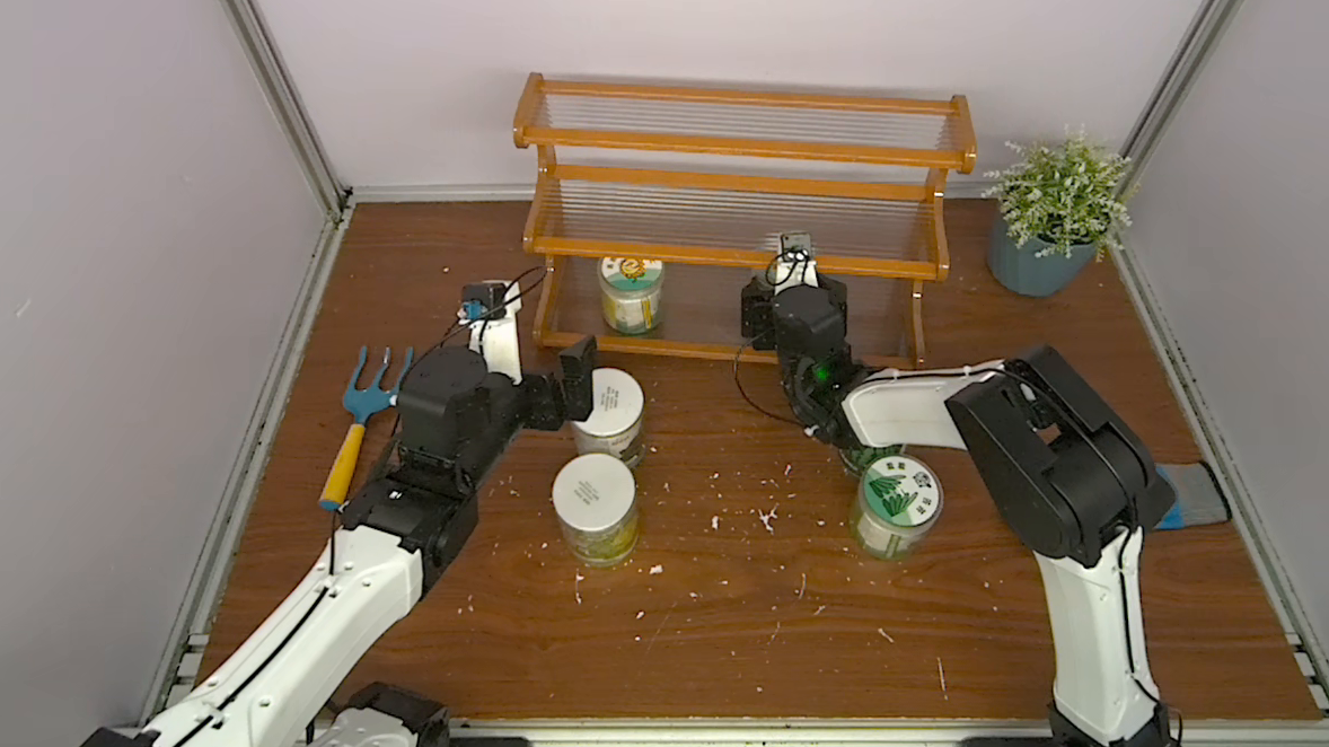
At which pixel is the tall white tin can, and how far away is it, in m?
(593, 494), 0.826 m
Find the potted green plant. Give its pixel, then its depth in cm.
(1035, 243), 101.1 cm
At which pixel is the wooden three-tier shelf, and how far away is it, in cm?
(706, 186), 97.8 cm
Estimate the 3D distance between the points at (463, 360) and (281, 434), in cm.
50.5
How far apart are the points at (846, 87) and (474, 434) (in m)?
0.742
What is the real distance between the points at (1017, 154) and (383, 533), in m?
0.854
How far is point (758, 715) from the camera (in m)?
0.787
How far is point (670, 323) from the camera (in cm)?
109.7
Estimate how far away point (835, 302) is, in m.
0.917
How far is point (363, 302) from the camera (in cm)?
113.6
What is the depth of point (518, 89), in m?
0.911
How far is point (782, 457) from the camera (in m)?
0.958
